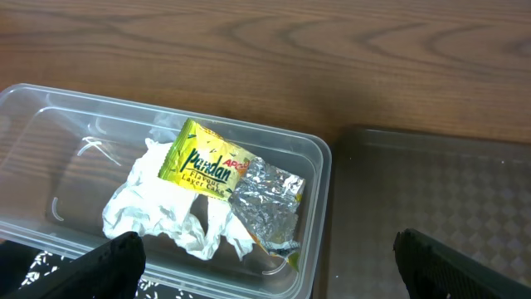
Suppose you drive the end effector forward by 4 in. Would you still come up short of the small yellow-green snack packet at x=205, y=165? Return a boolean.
true
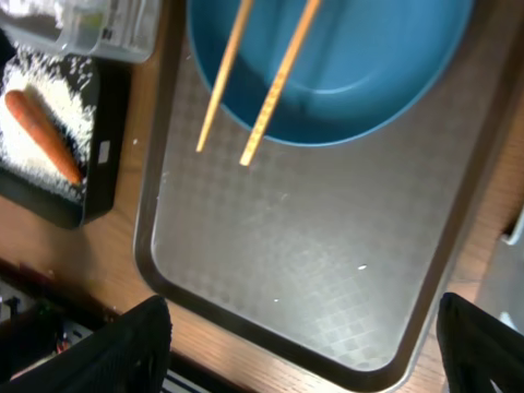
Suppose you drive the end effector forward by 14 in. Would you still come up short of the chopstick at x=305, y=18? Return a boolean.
false
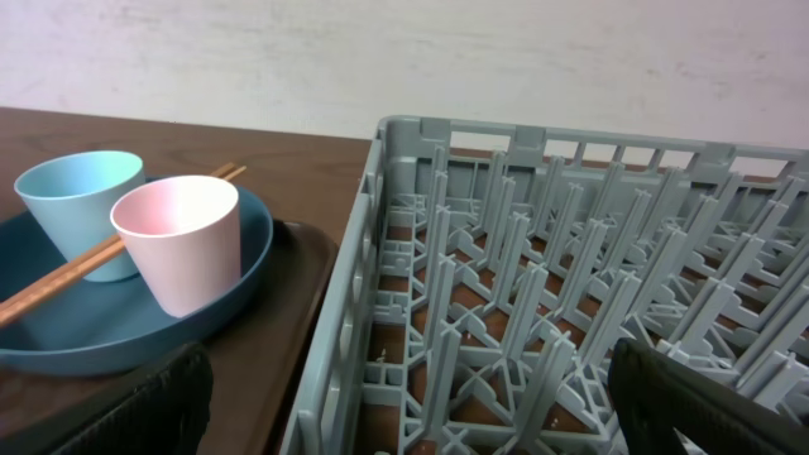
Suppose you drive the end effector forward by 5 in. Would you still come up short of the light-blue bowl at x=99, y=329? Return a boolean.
true
